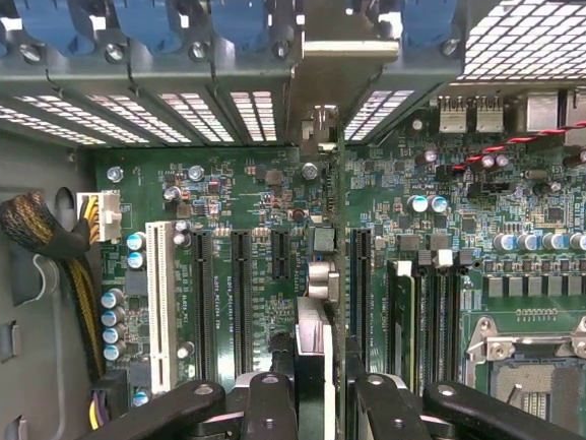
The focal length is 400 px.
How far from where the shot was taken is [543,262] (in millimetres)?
209

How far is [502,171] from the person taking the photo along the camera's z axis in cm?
20.8

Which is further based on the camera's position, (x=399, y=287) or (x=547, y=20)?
(x=399, y=287)

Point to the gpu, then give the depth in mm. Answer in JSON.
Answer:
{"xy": [319, 136], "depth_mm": 136}

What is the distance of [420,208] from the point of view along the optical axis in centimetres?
20.2

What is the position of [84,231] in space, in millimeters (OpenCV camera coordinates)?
(-86, 5, 164)

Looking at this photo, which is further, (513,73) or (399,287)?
(399,287)

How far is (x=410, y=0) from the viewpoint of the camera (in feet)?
0.272

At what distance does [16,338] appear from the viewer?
0.151 m

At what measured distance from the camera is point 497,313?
0.210m

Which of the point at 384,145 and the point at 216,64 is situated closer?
the point at 216,64

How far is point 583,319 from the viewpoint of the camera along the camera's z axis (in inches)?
8.26

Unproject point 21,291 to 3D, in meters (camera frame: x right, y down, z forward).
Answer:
(-0.108, 0.028, 0.157)

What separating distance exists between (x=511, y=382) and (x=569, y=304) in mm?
52

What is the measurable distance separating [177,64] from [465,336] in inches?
7.60

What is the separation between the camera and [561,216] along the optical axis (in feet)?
0.688

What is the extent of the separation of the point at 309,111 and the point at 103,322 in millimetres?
150

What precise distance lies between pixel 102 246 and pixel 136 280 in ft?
0.088
